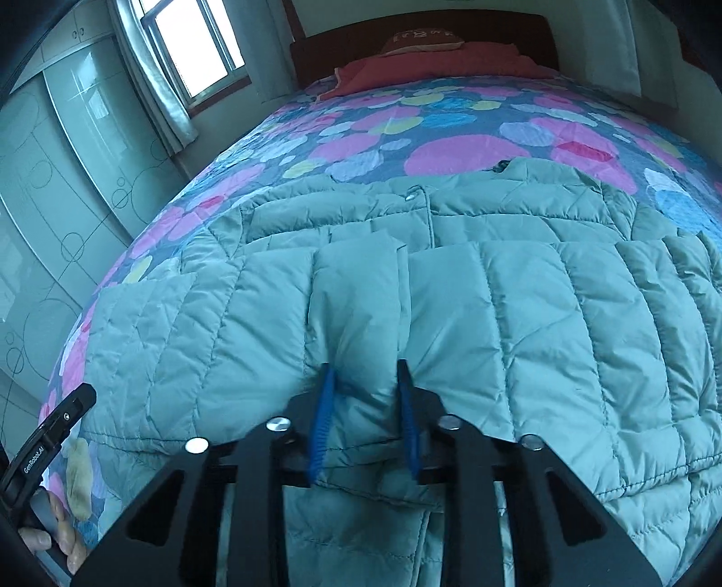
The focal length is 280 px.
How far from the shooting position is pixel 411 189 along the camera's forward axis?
0.21 metres

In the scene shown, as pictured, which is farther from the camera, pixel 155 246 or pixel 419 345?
pixel 155 246

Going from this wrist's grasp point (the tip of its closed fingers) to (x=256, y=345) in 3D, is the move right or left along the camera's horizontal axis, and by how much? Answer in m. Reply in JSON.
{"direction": "left", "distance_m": 0.056}

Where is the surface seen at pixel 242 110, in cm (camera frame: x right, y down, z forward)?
(-84.2, -132.3, 141.7)

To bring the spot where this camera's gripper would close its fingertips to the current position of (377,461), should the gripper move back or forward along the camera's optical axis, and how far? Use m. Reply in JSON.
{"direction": "back", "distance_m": 0.032}

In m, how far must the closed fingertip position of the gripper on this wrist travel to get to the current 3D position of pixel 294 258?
0.08

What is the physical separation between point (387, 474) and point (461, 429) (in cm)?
4.1

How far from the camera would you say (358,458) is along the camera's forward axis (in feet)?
0.33

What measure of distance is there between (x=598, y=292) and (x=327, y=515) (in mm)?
175

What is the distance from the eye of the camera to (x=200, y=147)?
1.65m

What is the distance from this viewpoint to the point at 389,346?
11.5cm

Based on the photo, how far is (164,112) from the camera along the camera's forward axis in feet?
4.08

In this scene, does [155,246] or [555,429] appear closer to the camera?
[555,429]

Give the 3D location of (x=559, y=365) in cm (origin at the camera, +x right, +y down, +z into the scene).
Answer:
(8.9, 2.9, 10.2)

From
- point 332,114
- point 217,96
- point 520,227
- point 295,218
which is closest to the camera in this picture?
point 520,227

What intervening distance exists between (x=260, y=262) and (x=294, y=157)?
0.36 m

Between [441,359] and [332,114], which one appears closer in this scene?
[441,359]

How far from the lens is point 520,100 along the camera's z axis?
41.2 cm

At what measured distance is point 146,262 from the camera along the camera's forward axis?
34.3 cm

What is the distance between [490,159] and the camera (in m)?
0.26

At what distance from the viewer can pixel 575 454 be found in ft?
0.25

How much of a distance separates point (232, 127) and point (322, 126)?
155.9 cm

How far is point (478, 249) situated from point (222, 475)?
0.16 m

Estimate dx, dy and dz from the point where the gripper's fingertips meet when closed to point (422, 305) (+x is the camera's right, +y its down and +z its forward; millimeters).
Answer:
(28, -36, 11)

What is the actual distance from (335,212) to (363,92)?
0.96 meters

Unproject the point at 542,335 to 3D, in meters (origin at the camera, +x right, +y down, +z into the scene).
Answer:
(0.085, 0.015, 0.113)

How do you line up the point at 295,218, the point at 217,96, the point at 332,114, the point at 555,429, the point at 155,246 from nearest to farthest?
1. the point at 555,429
2. the point at 295,218
3. the point at 155,246
4. the point at 332,114
5. the point at 217,96
